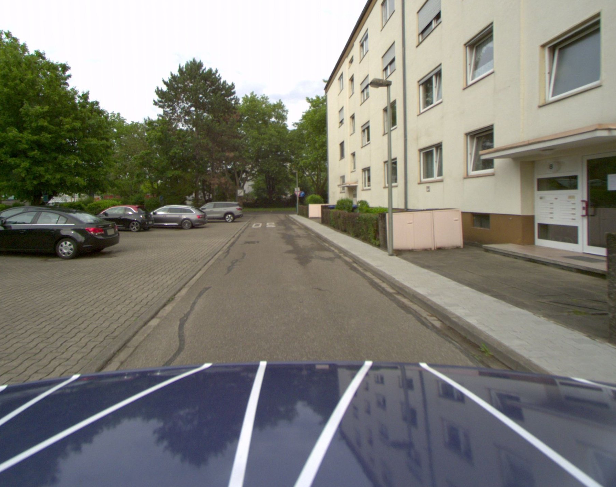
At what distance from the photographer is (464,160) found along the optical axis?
10.3 meters

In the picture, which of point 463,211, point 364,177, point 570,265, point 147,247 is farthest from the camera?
point 364,177

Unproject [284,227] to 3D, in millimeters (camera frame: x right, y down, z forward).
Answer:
(-1671, -1057, 19558)

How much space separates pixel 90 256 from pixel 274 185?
190 feet

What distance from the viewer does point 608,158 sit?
6.61 meters

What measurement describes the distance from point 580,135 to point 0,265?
13.5 meters

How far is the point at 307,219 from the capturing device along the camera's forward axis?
2525 centimetres

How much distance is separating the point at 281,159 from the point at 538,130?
5221 cm

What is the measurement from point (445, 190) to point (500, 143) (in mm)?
2826

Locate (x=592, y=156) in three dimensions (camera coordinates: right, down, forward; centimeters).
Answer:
(523, -168, 653)

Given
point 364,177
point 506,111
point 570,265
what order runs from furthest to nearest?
point 364,177
point 506,111
point 570,265

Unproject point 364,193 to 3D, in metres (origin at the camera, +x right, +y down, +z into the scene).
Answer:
(3.41, -3.26, 20.34)

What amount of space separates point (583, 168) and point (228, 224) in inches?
767

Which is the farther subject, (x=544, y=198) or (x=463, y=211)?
(x=463, y=211)

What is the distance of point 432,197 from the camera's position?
12.3 metres

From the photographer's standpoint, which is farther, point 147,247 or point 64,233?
point 147,247

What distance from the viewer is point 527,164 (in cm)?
799

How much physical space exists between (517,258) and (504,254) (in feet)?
1.09

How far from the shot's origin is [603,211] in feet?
27.8

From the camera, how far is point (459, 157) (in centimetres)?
1051

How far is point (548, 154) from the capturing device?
266 inches

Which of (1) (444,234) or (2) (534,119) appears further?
(1) (444,234)

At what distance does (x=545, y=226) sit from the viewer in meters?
8.12
